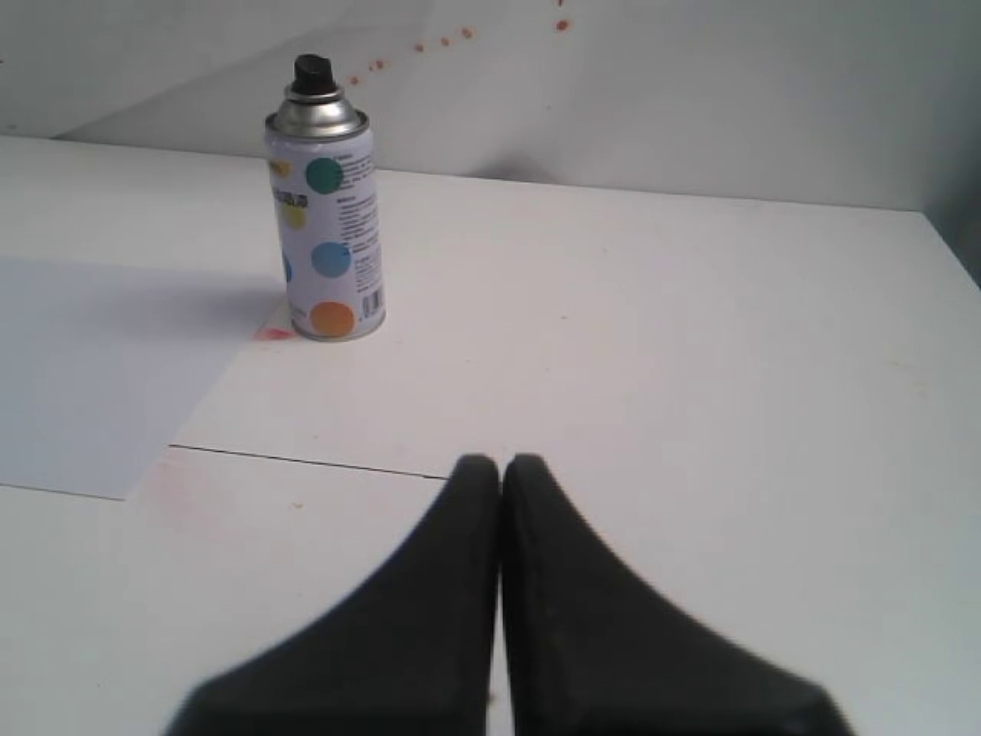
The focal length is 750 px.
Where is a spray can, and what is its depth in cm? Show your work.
Pixel: (318, 138)
Opposite edges: (308, 54), (345, 338)
Size in the image = sqrt((345 - 308)^2 + (338 - 54)^2) = 286 px
Actual size: about 17.0 cm
Distance from the camera = focal length * actual size / size in the image = 750 * 17.0 / 286 = 44.6 cm
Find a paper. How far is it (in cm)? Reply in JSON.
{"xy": [114, 348], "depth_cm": 47.0}
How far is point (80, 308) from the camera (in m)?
0.508
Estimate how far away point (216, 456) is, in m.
0.392
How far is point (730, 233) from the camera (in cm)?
63.6
